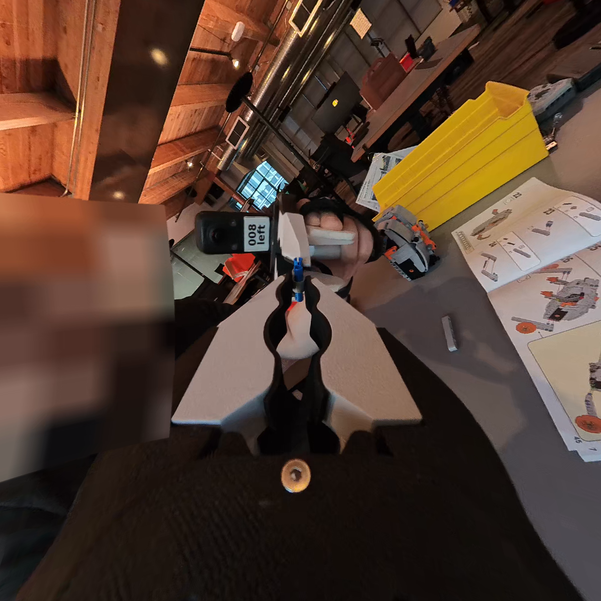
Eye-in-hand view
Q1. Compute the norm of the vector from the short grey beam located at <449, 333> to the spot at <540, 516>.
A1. 6.9 inches.

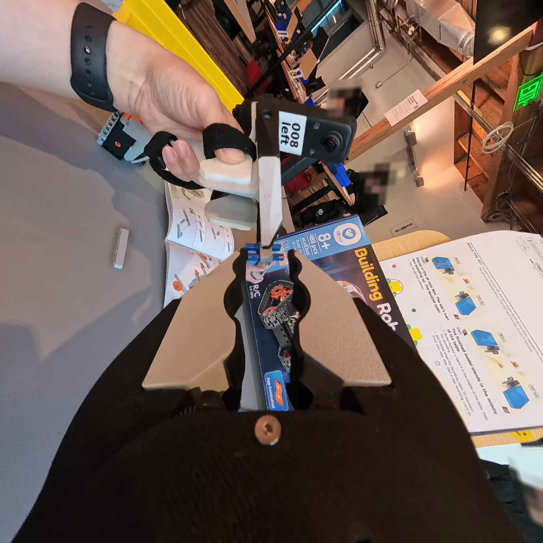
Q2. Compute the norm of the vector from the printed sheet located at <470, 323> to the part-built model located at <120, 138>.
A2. 22.8 inches.

